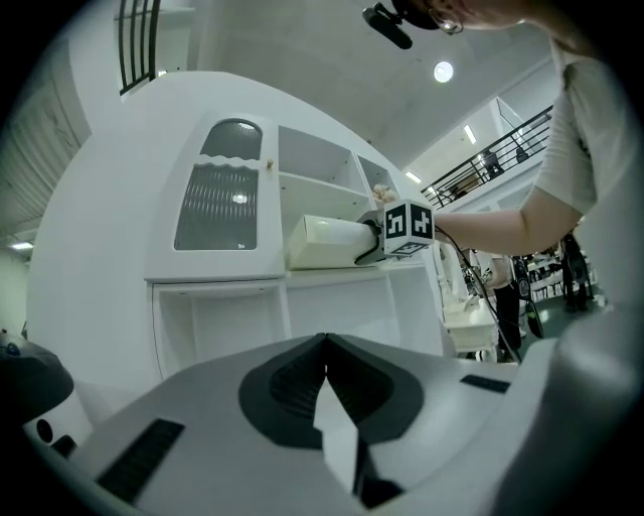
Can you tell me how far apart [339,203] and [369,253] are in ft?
1.07

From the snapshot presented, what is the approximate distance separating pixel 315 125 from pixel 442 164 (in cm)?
536.0

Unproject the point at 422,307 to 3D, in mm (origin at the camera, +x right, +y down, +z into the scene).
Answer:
(471, 236, 624)

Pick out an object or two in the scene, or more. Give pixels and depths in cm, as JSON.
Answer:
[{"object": "box", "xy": [328, 243], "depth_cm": 28.3}]

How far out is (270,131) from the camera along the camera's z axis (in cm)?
42.8

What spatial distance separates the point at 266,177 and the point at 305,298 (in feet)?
1.39

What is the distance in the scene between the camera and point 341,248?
0.31m

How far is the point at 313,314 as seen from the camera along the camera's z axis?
550 millimetres

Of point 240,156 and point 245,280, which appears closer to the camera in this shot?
point 245,280

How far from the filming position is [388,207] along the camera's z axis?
10.32 inches

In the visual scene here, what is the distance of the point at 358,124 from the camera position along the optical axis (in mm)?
3194

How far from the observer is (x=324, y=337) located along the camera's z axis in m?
0.10

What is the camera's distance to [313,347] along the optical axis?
9.0 cm

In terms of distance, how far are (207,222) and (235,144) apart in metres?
0.27

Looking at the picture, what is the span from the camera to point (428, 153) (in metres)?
3.62

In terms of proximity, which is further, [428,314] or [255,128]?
[428,314]

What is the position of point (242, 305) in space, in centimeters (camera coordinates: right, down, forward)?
(-25.6, 15.3, 43.9)

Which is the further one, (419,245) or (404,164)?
(404,164)
